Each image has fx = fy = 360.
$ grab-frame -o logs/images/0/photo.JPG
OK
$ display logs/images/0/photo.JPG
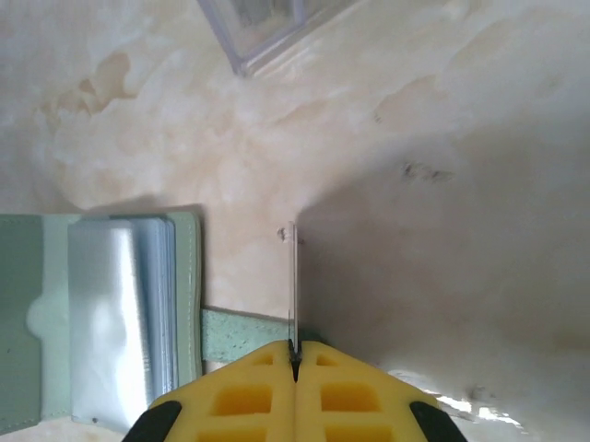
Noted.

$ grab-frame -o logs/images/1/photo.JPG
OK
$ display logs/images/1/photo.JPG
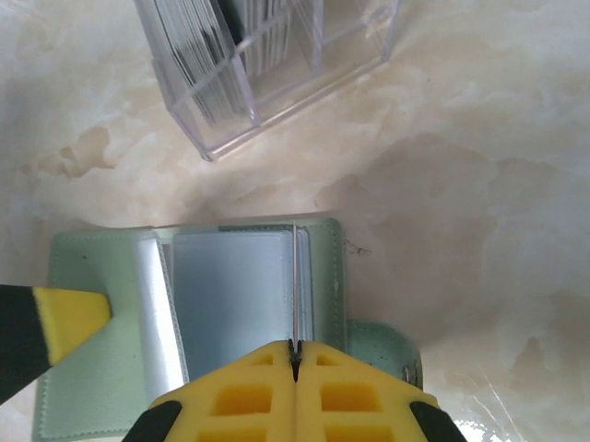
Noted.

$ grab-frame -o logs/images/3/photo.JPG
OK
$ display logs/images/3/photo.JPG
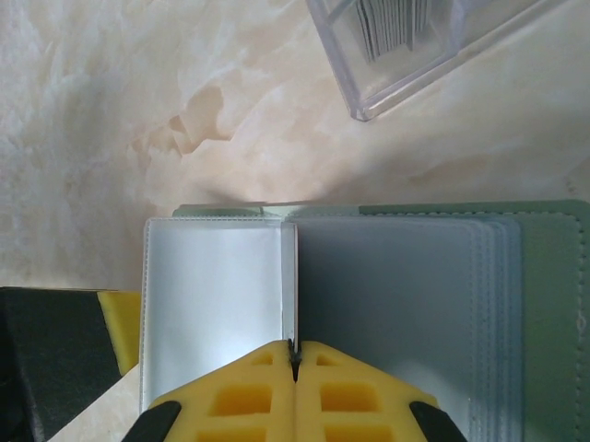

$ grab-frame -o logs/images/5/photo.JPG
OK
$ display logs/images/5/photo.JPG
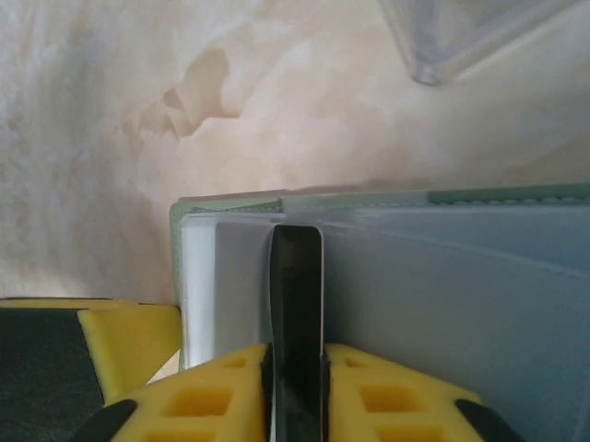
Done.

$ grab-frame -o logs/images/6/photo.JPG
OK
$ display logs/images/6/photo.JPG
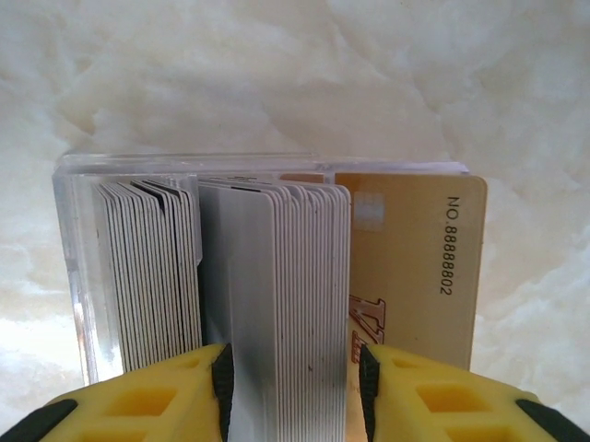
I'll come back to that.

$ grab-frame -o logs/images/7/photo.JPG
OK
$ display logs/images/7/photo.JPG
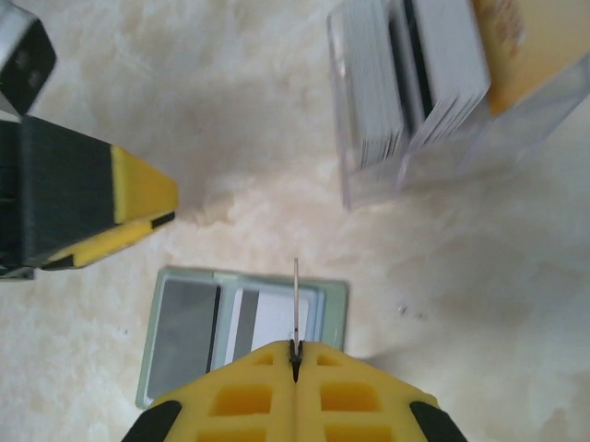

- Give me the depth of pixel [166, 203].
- Looks like 17.8cm.
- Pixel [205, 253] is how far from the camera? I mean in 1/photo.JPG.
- Roughly 16.5cm from the viewpoint.
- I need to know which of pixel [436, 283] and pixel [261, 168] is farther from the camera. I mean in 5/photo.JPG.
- I think pixel [261, 168].
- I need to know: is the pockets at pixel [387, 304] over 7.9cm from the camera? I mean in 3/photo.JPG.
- Yes
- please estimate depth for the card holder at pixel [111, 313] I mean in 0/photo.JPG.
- It's roughly 16.2cm from the lens.
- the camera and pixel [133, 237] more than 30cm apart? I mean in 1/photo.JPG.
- No
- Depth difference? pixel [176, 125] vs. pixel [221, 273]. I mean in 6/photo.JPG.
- Roughly 3.7cm.
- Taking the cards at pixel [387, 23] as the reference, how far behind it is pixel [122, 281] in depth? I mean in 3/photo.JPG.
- 10.4cm more distance.
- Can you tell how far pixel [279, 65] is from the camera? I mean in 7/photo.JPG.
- Around 28.0cm.
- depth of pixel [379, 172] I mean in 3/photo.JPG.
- Looks like 11.4cm.
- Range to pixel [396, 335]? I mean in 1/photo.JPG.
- Looks like 14.2cm.
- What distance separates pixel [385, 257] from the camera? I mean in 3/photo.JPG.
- Maybe 10.2cm.
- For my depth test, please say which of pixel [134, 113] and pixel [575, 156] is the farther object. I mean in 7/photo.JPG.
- Pixel [134, 113] sits farther back.
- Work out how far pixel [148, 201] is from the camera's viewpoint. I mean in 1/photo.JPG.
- Somewhere near 19.0cm.
